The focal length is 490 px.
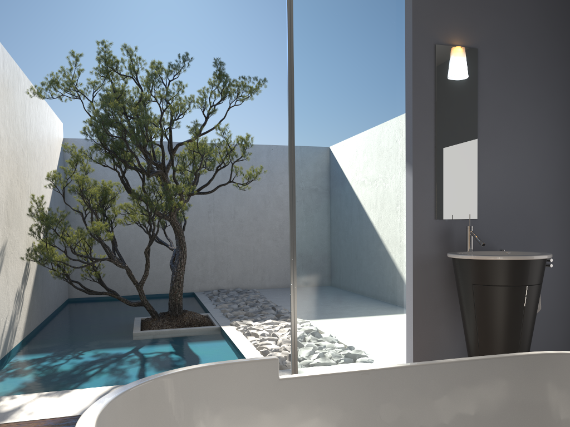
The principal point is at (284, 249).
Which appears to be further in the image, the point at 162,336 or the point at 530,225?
the point at 162,336

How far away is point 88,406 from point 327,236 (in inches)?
78.4

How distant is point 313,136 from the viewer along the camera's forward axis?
3471 millimetres

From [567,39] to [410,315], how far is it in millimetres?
2532

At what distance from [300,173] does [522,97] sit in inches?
73.8

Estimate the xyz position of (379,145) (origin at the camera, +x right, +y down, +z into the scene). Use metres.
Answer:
(0.70, -0.76, 3.62)

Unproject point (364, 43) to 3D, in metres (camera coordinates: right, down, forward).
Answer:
(0.58, -1.49, 3.55)

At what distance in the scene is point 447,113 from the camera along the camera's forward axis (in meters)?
3.62

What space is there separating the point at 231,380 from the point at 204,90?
15.3ft

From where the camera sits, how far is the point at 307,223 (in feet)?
11.4

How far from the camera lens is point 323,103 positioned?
11.4 feet

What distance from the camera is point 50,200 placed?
23.4ft

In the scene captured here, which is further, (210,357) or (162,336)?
(162,336)

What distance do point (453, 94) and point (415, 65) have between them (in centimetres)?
36

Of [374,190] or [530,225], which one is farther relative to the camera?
[530,225]

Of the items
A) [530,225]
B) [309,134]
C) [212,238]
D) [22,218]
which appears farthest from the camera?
[212,238]

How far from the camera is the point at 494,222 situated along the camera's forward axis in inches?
149

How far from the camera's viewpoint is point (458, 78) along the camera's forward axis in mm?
3629

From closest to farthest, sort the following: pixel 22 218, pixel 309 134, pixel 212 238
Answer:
pixel 309 134
pixel 22 218
pixel 212 238

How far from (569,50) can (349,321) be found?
278 centimetres

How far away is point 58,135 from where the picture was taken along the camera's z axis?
790cm

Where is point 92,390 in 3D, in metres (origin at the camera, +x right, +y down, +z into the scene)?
(-1.40, 1.03, 3.59)

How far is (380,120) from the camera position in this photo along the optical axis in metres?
3.61
